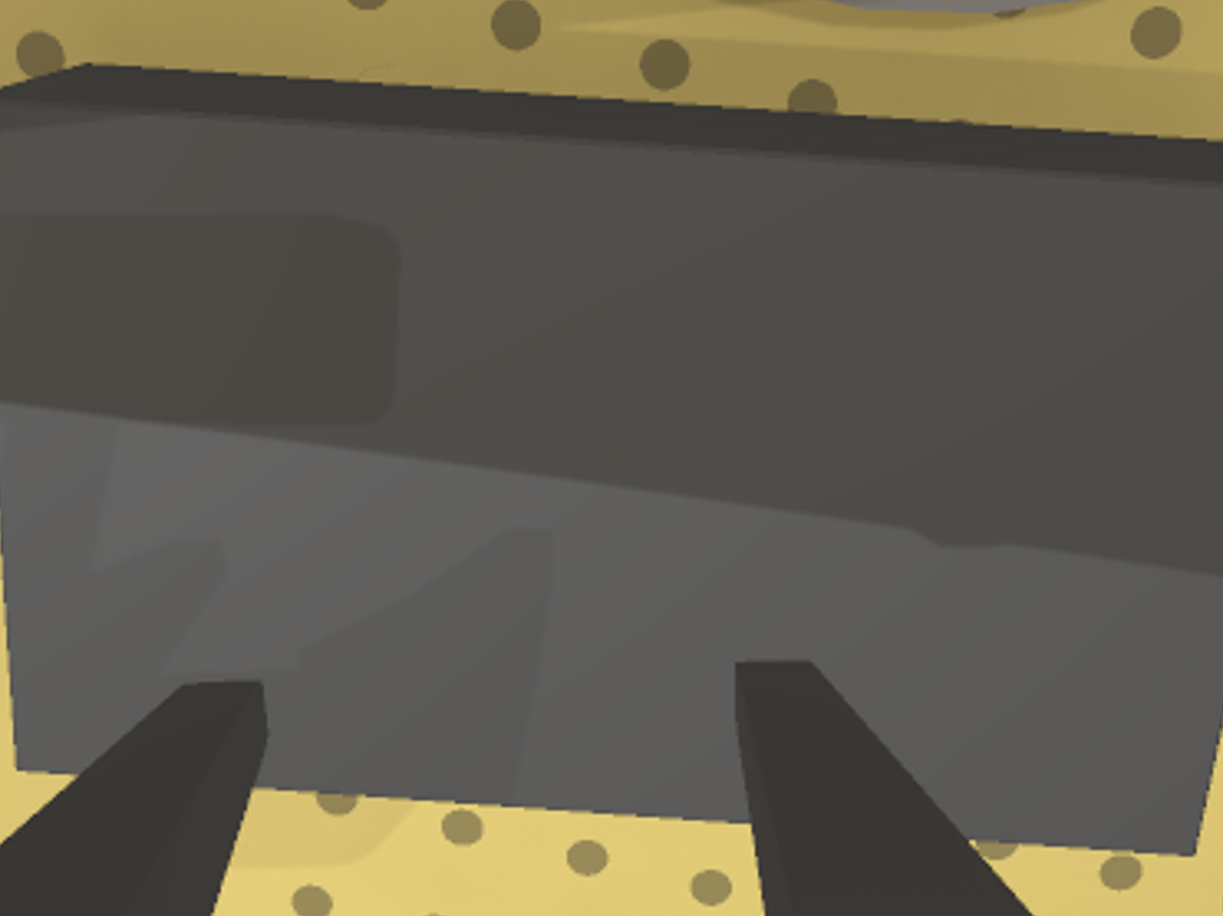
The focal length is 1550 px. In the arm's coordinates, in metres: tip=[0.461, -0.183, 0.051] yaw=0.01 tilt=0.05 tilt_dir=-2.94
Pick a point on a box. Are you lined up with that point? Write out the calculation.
Box: at (634, 436)
Going straight down, the gripper lands at: (569, 369)
Gap right in the image ≈ 0.010 m
Gap up in the image ≈ -0.011 m
Image right, in the arm's axes = (cos(yaw), sin(yaw)) = (cos(0.01), sin(0.01)) = (1.000, 0.010)
Image up, in the arm's axes = (-sin(yaw), cos(yaw)) = (-0.010, 1.000)
Move = gap right × image right + gap up × image up = 0.010 × (1.000, 0.010) + (-0.011) × (-0.010, 1.000) = (0.010, -0.011) m
Goal = tip + move = (0.461, -0.183) + (0.010, -0.011) = (0.471, -0.194) m
Distance to move = √(0.010² + (-0.011)²) = 0.015 m
Lined up (within 0.02 m)? 0.015 < 0.02, so yes
